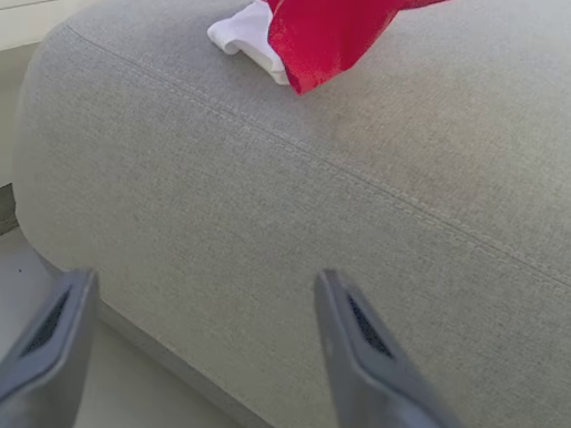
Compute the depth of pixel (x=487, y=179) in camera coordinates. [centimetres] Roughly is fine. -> around 36 centimetres
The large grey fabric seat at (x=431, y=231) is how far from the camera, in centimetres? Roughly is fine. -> around 34 centimetres
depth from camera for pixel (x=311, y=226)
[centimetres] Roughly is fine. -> around 36 centimetres
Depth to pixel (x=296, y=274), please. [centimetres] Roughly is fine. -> around 36 centimetres
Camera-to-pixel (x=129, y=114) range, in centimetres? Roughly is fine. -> around 39 centimetres
